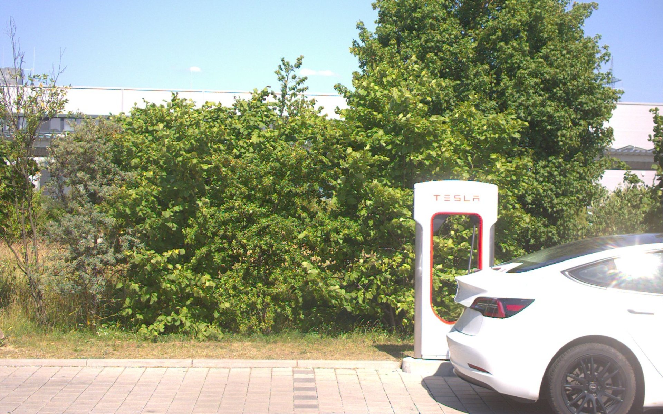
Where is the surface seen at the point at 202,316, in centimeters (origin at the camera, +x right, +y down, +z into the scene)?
(-146, 130, 1359)

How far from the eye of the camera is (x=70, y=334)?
1335 centimetres

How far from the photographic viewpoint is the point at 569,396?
8.78 meters

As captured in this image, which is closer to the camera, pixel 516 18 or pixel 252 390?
pixel 252 390

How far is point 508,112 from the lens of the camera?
15730mm

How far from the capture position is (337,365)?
37.3ft

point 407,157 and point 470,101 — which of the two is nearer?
point 407,157

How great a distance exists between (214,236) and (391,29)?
529 centimetres

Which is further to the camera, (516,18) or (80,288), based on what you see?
(516,18)

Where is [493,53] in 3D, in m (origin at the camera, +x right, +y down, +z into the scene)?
(2.22, -2.00, 16.01)

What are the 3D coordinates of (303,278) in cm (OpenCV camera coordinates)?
(-30, 85, 1349)

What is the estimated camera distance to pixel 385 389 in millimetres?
10568

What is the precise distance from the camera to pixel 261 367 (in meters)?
11.4

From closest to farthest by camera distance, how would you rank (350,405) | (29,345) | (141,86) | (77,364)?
(350,405), (77,364), (29,345), (141,86)

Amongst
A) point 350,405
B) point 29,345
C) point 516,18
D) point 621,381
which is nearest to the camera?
point 621,381

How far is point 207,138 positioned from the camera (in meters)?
12.8

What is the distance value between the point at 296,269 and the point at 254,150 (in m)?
1.64

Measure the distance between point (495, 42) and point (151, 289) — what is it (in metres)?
5.72

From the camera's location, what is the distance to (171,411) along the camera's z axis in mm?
9400

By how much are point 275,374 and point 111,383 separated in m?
1.51

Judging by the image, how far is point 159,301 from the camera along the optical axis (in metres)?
13.7

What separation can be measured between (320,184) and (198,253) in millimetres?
1633

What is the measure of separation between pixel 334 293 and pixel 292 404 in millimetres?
3760
